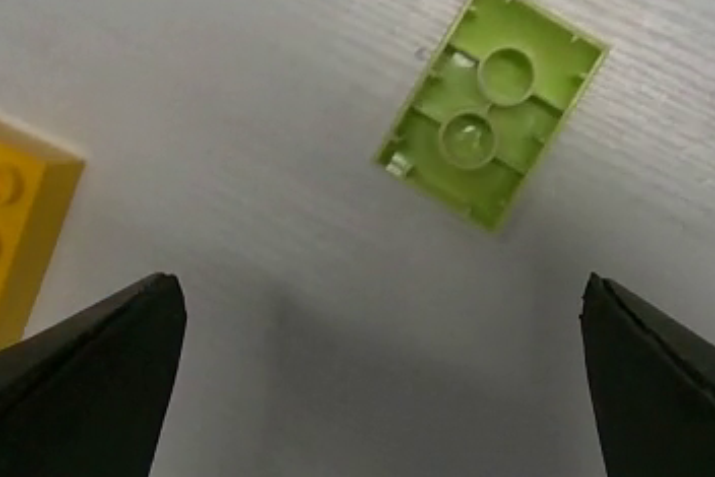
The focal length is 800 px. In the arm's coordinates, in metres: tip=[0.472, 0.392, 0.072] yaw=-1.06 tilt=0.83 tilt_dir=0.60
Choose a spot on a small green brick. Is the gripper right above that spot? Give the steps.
Small green brick: at (510, 70)
Going straight down, the gripper lands at: (409, 263)
Error right in the image ≈ 0.024 m
Error up in the image ≈ 0.045 m
Image right, in the arm's axes = (cos(yaw), sin(yaw)) = (cos(-1.06), sin(-1.06)) = (0.489, -0.872)
Image up, in the arm's axes = (-sin(yaw), cos(yaw)) = (0.872, 0.489)
Move = error right · image right + error up · image up = 0.024 · (0.489, -0.872) + 0.045 · (0.872, 0.489) = (0.051, 0.001) m
New position = tip + move = (0.472, 0.392) + (0.051, 0.001) = (0.523, 0.393) m
Length of the move = √(0.051² + 0.001²) = 0.051 m
Lined up (within 0.02 m)? 0.051 ≥ 0.02, so no
